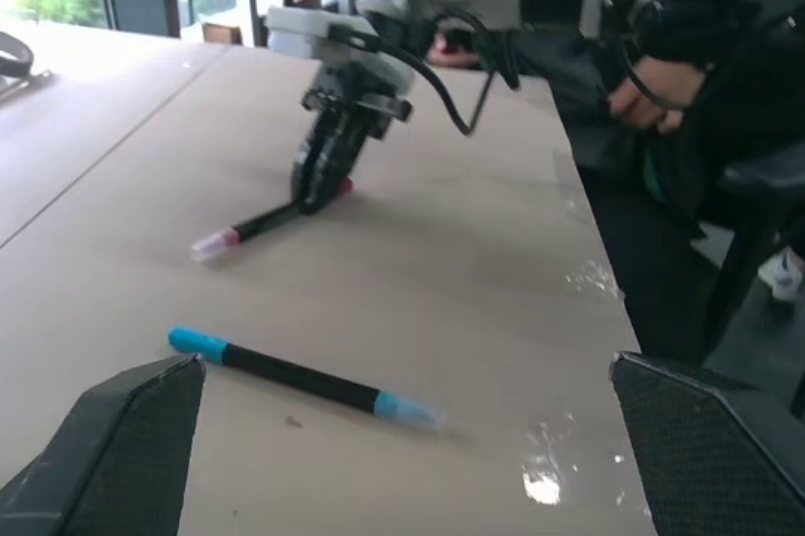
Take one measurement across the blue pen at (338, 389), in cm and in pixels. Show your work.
Physical size ≈ 13.8 cm
Edges: (170, 336), (443, 423)
Size in the image = √((443 - 170)² + (423 - 336)²) = 287 px
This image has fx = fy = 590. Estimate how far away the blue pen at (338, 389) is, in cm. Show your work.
Distance from the camera = focal length · physical size / size in the image = 590 · 13.8 / 287 = 28.4 cm
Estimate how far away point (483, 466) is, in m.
0.25
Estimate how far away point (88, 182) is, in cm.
42.1
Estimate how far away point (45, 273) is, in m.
0.33
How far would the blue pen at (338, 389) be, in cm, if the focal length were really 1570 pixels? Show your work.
Distance from the camera = focal length · physical size / size in the image = 1570 · 13.8 / 287 = 75.5 cm
